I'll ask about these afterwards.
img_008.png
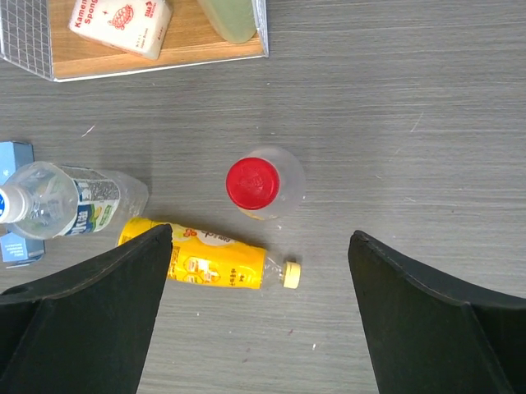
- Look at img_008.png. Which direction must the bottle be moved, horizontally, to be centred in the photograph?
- right
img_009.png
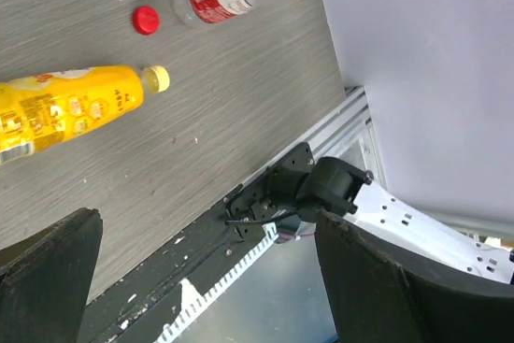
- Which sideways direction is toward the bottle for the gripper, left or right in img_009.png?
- left
